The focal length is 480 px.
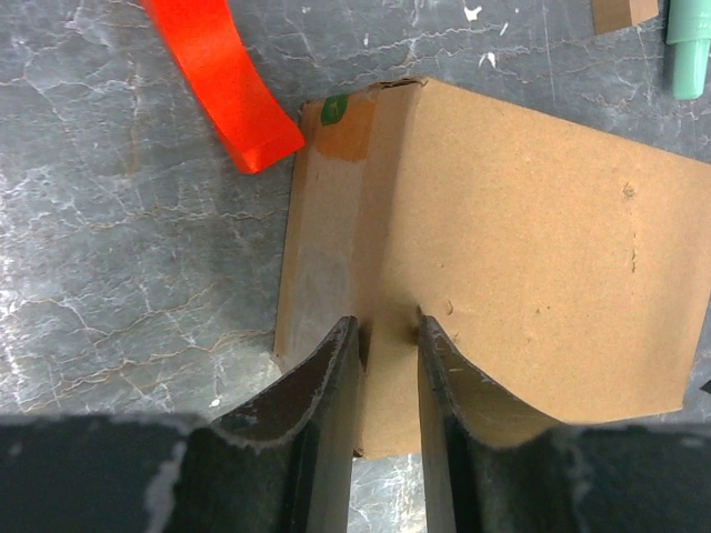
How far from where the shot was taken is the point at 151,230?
0.20m

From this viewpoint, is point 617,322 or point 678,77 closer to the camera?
point 617,322

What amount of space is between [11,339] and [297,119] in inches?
5.46

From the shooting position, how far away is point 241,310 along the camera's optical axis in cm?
22.1

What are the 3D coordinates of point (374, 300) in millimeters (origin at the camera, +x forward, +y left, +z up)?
(141, -6, -10)

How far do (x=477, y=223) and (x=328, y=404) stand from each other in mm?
85

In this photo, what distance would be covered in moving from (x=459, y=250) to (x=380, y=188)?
0.03 metres

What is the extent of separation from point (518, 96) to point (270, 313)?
18.0cm

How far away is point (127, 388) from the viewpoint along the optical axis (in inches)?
8.13

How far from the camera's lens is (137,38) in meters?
0.18

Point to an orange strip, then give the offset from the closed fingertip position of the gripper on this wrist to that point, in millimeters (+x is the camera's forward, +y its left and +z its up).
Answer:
(224, 78), offset (39, 59, 91)

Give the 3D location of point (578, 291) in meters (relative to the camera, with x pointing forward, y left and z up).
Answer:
(0.174, -0.084, -0.009)

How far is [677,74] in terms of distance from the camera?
305 mm

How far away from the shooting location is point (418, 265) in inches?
5.60

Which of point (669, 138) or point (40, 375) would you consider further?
point (669, 138)

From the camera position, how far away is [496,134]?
0.471 ft

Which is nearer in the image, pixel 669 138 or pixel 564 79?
pixel 564 79

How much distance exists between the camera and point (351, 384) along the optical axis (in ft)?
0.30
